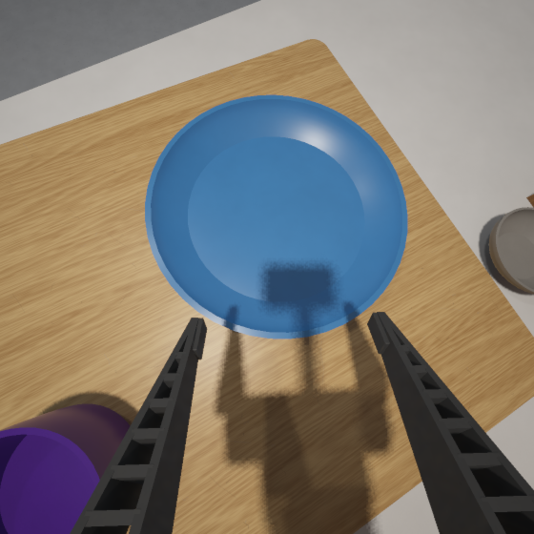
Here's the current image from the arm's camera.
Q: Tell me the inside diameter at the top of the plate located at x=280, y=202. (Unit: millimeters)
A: 215 millimeters
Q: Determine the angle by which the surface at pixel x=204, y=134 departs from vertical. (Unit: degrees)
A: 51 degrees
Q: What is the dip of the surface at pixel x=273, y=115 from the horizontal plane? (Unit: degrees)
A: 38 degrees
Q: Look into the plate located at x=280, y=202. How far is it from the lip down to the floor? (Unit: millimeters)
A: 20 millimeters
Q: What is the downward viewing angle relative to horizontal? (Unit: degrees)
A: 77 degrees
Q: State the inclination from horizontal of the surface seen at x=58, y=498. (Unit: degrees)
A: 0 degrees
